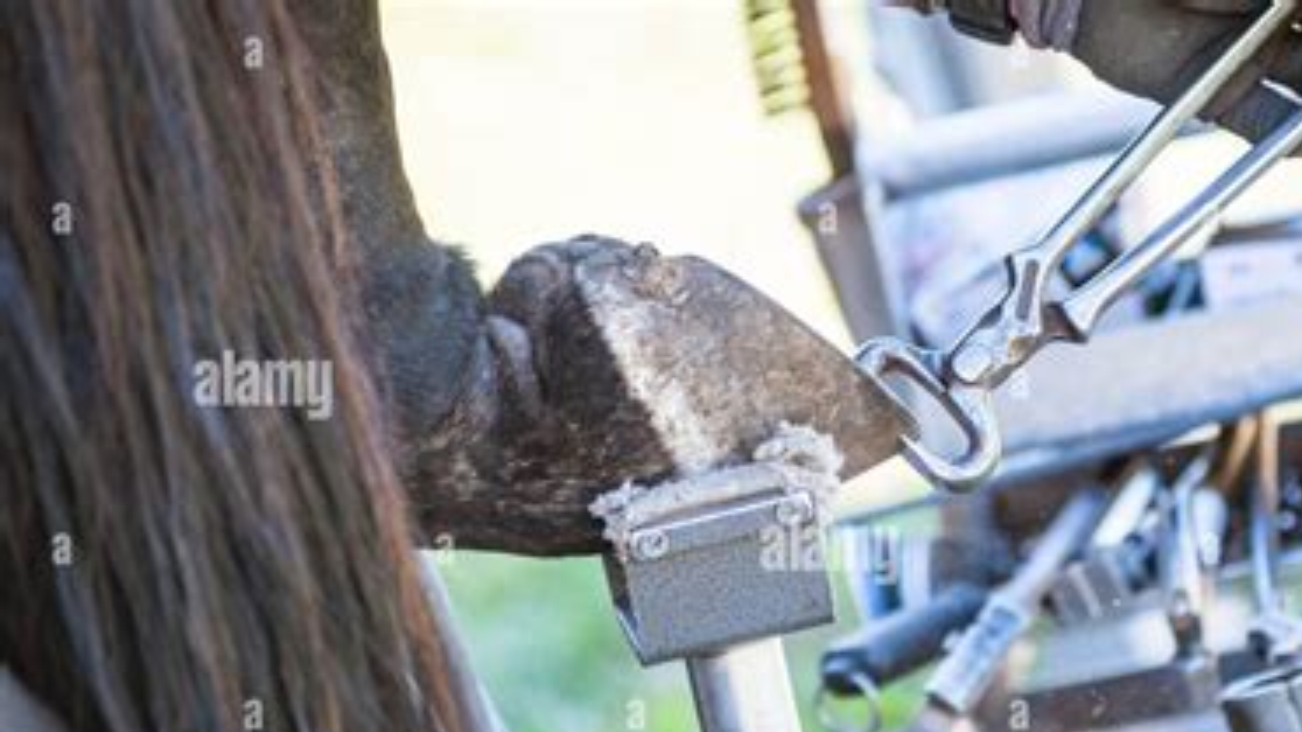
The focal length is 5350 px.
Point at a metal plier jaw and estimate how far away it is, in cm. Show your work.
Pixel: (950, 404)
Endpoints: (880, 341), (985, 478)
Size in the image = sqrt((985 - 880)**2 + (478 - 341)**2) = 173 px
Real size ~ 8.3 cm
Depth = focal length * real size / size in the image = 5350 * 8.3 / 173 = 256.7 cm
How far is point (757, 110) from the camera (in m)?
3.350
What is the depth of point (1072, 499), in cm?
333.1
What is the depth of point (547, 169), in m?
3.234
